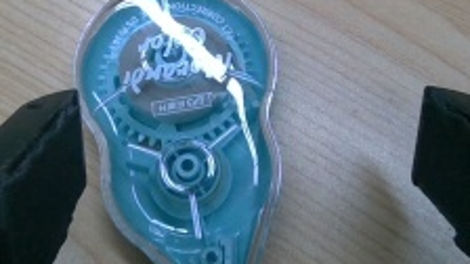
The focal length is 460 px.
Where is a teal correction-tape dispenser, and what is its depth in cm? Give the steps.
Position in the image: (177, 66)
Opposite edges: (100, 159), (279, 152)
Size in the image = sqrt((279 - 100)^2 + (159 - 152)^2) = 179 px
Real size: about 4.3 cm
Depth = focal length * real size / size in the image = 460 * 4.3 / 179 = 11.1 cm
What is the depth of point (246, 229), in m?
0.100
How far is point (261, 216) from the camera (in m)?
0.102
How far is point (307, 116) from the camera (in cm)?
12.1
